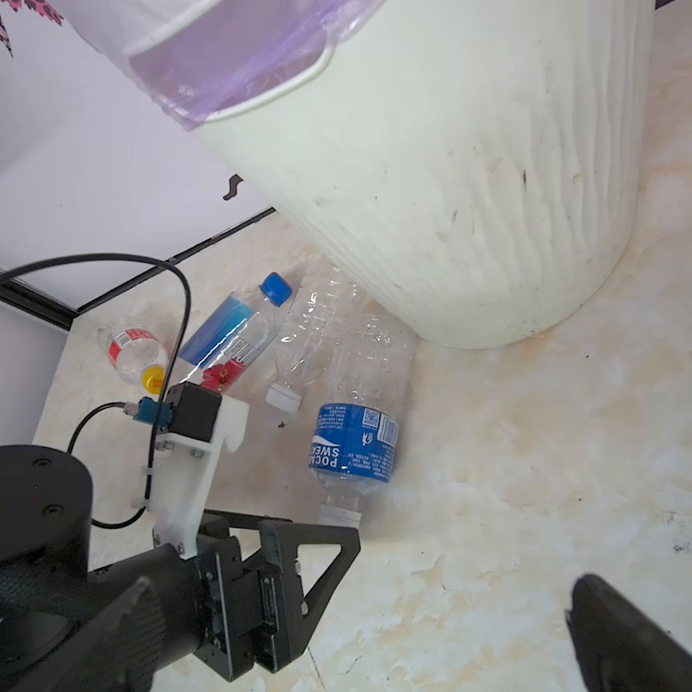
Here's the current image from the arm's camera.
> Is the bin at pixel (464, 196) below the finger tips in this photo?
No
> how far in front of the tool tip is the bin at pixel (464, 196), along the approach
14.5 centimetres
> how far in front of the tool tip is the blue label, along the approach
18.4 centimetres
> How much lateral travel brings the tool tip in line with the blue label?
1.2 centimetres left
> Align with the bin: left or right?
Right
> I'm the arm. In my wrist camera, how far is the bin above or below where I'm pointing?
6.5 centimetres up
